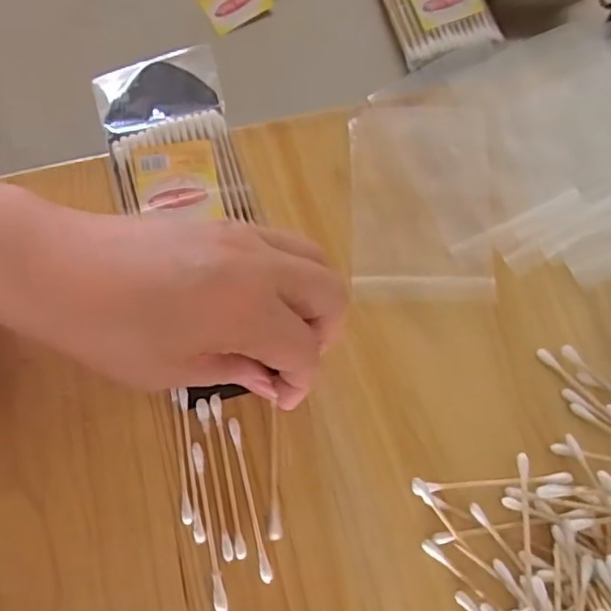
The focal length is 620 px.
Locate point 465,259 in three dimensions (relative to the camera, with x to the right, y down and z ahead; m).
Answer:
(0.077, -0.022, 0.312)

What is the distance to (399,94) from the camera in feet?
1.089

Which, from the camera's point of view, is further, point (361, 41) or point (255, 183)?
point (361, 41)

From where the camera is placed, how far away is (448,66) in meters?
0.343

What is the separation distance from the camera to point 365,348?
0.983 ft

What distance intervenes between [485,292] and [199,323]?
5.88 inches

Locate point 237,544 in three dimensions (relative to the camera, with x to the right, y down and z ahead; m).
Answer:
(-0.031, 0.107, 0.278)

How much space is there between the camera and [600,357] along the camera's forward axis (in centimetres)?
30.9

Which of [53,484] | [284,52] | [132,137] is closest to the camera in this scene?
[53,484]

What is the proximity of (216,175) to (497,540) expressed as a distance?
0.214 m

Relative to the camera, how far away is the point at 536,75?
0.337 meters

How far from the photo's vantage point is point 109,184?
30.8 centimetres

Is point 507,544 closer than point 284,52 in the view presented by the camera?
Yes

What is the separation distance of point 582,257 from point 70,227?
23.7cm

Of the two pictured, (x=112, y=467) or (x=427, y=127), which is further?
(x=427, y=127)

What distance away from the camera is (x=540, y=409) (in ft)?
0.993

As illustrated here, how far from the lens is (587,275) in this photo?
31.2 centimetres

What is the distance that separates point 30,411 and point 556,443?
24.5 centimetres

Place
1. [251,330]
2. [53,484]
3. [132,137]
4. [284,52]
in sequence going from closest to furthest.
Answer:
[251,330]
[53,484]
[132,137]
[284,52]

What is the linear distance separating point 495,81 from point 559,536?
0.737 feet

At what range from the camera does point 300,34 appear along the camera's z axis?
409mm

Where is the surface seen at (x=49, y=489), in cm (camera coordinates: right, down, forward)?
(-11.8, 8.4, 27.6)

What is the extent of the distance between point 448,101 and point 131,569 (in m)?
0.276
